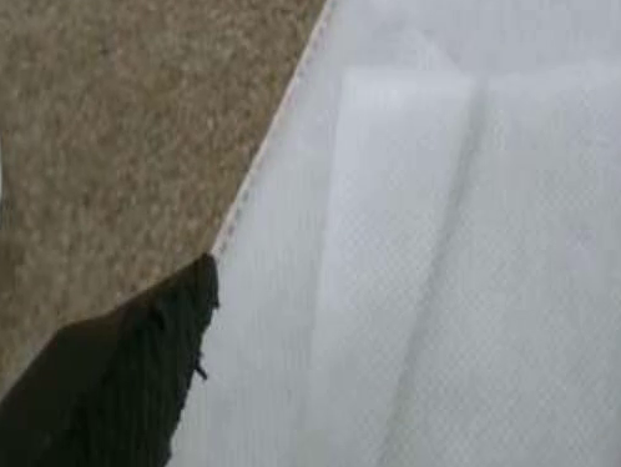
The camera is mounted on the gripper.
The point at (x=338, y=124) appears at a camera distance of 17.4 centimetres.
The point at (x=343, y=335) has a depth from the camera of 15.5 centimetres.
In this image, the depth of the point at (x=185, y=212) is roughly 17.5 centimetres.
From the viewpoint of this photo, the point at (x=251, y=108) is 18.2 centimetres away.
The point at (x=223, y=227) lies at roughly 17.1 centimetres from the camera.
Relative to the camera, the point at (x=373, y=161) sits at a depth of 16.7 centimetres.
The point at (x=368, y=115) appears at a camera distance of 17.2 centimetres.
